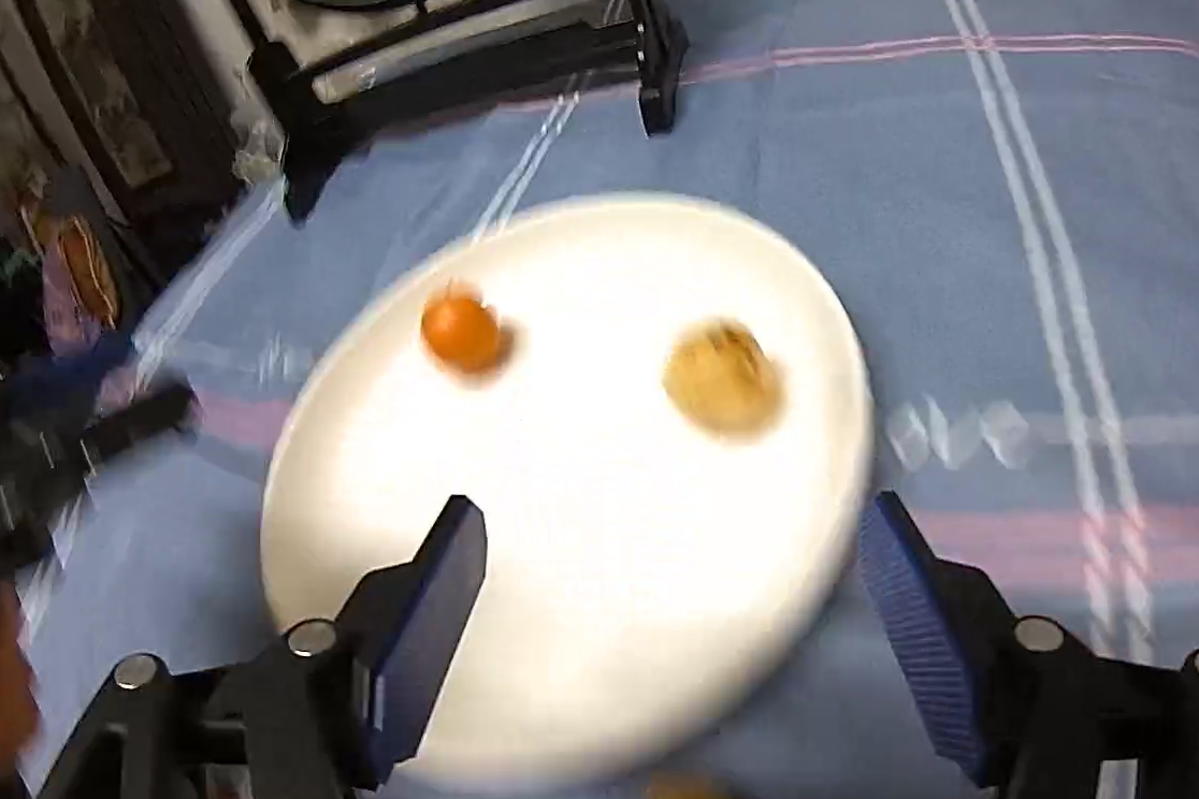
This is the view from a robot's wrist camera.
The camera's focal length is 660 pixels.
Held up as a printed transparency and seen from its reverse side, which side of the orange at (463, 331) would the yellow-brown fruit at (721, 379) be on, right or left?
left
From the camera's view, the space between the orange at (463, 331) and the yellow-brown fruit at (721, 379) lies on which side of the yellow-brown fruit at (721, 379), left or right?
left
